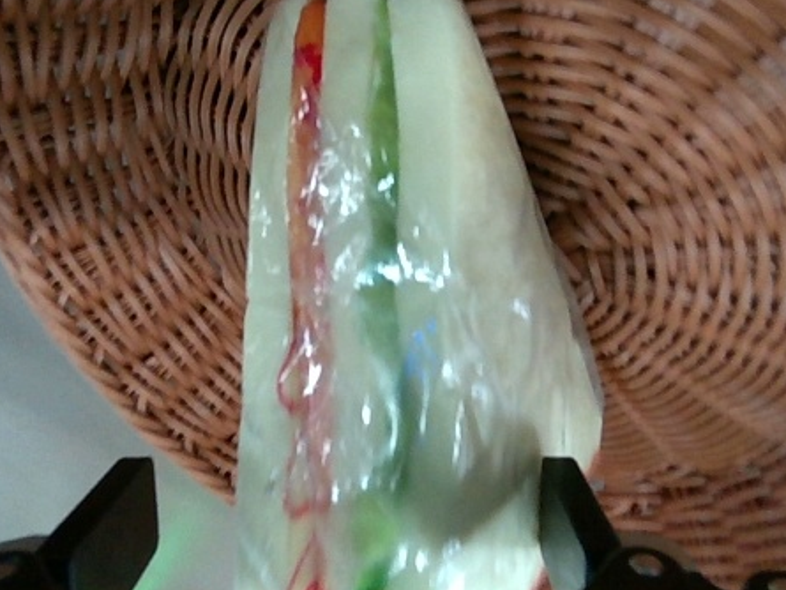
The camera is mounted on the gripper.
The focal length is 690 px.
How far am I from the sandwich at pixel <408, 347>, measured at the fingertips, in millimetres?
That's about 45 mm.

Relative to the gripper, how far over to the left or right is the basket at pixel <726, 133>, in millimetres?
84 mm to the right.

